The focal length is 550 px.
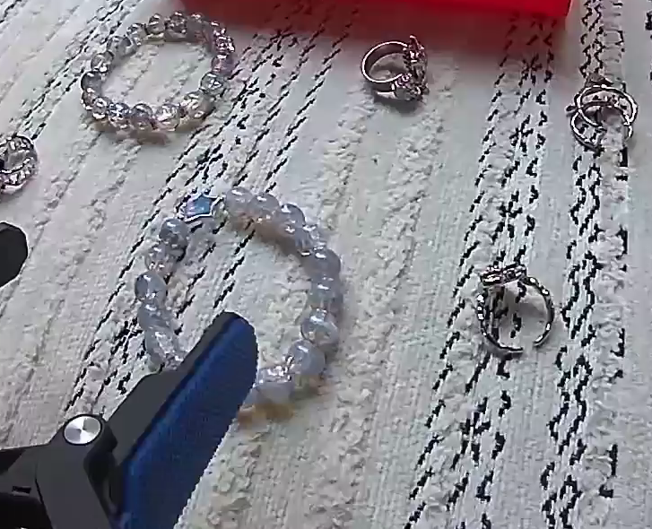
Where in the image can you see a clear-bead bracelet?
(160,78)

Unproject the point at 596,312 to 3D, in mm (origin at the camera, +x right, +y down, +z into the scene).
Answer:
(74, 16, 142)

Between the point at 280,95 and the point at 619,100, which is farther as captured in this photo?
the point at 280,95

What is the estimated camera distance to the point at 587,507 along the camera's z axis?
0.389 ft

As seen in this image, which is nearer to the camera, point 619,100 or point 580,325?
point 580,325

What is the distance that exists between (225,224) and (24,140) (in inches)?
4.48

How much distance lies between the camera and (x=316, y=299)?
157mm

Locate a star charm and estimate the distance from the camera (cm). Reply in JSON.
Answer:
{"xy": [199, 207], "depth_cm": 17.5}

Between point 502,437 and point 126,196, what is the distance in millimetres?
146

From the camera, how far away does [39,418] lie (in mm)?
157

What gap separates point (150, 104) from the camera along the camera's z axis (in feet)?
0.701

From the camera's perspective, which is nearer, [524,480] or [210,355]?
[210,355]

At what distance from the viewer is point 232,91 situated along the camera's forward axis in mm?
207

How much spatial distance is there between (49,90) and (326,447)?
0.205 meters

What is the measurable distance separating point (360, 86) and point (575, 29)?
0.094 metres

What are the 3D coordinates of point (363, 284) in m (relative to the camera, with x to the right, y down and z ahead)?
(0.011, 0.006, 0.160)

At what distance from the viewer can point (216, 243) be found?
17.6cm

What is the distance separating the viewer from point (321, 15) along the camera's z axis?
22.2cm

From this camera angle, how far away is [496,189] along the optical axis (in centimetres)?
16.6
